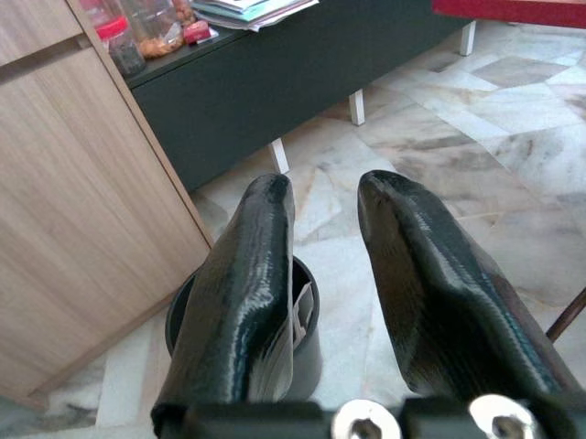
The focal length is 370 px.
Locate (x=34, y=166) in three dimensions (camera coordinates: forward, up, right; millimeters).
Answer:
(637, 84, -443)

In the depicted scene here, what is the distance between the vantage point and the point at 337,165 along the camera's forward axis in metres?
1.32

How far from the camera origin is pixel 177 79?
86.8 cm

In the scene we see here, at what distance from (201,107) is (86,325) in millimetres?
585

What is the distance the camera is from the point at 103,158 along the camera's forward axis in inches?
27.57

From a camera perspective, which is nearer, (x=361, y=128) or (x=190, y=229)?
(x=190, y=229)

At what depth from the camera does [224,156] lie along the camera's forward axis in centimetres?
104.2

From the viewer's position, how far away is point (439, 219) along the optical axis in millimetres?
68

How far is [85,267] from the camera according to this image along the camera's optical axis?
0.79 metres

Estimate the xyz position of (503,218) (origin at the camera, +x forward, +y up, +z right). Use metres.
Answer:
(1.013, -0.006, 0.571)

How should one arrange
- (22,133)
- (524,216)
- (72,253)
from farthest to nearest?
1. (524,216)
2. (72,253)
3. (22,133)

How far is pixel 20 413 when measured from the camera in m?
0.93

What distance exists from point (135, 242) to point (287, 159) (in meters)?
0.71

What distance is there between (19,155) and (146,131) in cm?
20.9

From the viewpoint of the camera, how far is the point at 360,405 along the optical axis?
0.175ft

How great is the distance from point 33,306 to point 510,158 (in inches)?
52.08

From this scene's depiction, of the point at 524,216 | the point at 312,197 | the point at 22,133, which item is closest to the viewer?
the point at 22,133

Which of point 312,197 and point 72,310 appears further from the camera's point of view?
point 312,197

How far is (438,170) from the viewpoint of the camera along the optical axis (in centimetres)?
119.0

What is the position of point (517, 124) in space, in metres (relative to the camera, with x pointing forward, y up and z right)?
(1.257, 0.308, 0.759)

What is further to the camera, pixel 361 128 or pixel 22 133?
pixel 361 128

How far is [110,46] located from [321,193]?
716 mm

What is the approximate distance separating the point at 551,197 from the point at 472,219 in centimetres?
22.7
